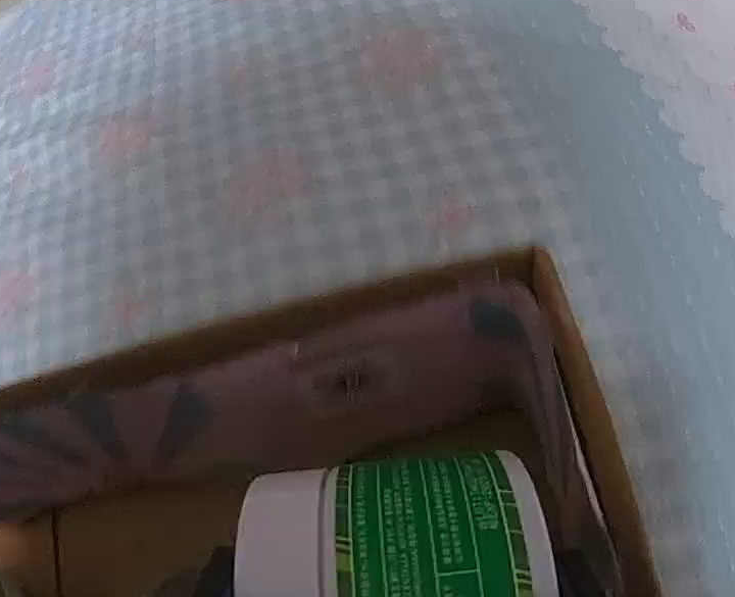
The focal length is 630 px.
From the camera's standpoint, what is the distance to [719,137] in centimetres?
25.2

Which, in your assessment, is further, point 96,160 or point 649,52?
point 96,160

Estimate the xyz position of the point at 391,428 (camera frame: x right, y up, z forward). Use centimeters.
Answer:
(0.8, -4.2, 19.9)

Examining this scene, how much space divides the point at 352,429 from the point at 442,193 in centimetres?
11.9

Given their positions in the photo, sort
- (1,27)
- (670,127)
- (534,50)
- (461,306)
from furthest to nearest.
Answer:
(1,27) > (534,50) > (670,127) > (461,306)

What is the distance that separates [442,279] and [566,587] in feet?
0.250

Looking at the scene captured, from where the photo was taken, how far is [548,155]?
0.870ft

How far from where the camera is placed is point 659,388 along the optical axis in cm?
21.1

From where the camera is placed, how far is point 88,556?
22.4cm

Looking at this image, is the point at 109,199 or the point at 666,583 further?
the point at 109,199

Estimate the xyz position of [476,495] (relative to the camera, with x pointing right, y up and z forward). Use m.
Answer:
(0.019, -0.035, 0.107)

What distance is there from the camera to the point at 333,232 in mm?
271

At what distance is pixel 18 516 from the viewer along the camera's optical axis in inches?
9.17

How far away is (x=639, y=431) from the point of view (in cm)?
20.6

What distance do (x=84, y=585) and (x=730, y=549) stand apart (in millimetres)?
250

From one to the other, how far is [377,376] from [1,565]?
8.01 inches

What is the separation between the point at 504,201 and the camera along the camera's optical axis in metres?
0.259
